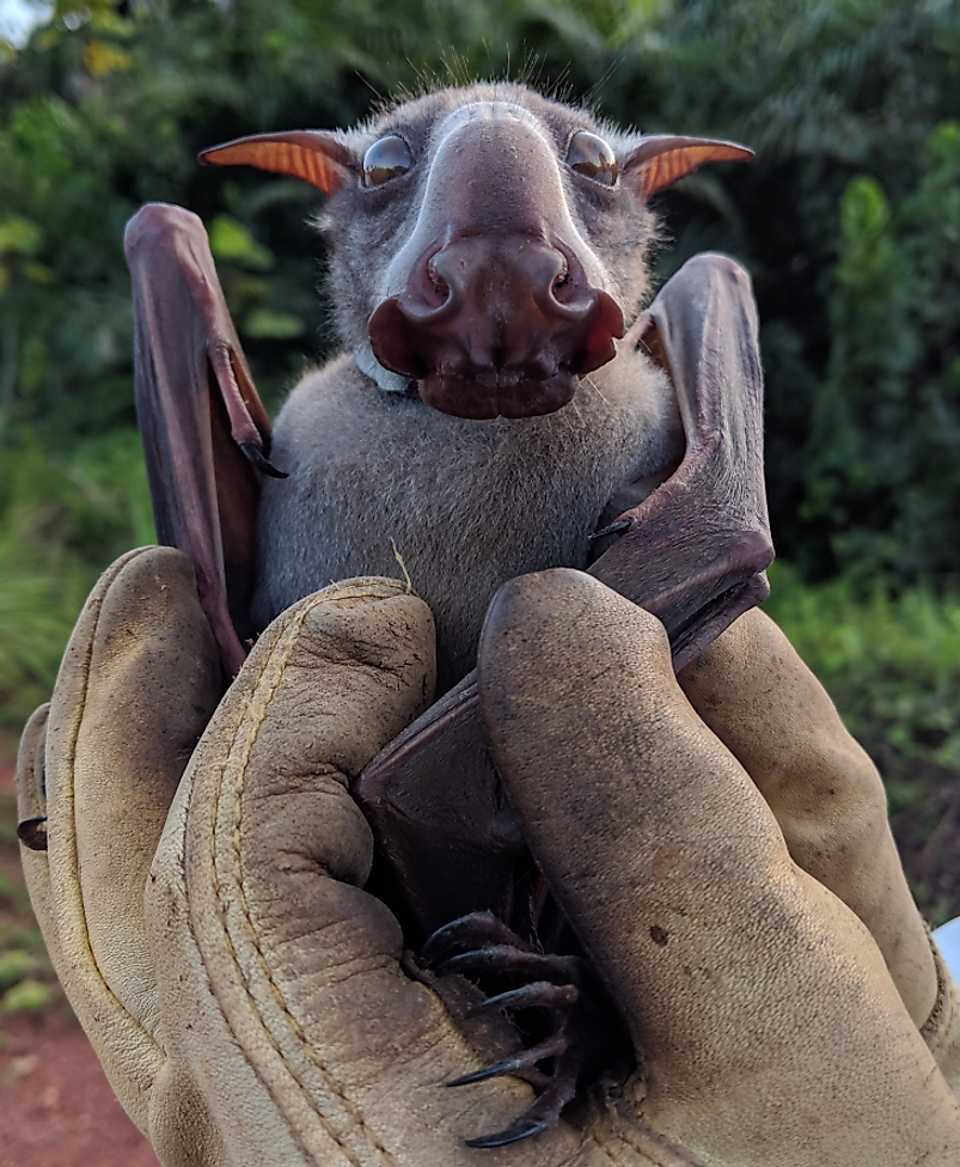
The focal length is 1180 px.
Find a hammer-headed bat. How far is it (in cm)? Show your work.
Position in the image: (464, 428)
Opposite edges: (471, 91), (500, 1138)
Size in the image = √((500 − 471)² + (1138 − 91)²) = 1047 px
True size ≈ 23.0 cm
Distance from the camera = focal length × true size ÷ size in the image = 1180 × 23.0 ÷ 1047 = 25.9 cm
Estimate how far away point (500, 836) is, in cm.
22.3
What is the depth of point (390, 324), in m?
0.209
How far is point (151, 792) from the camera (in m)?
0.246
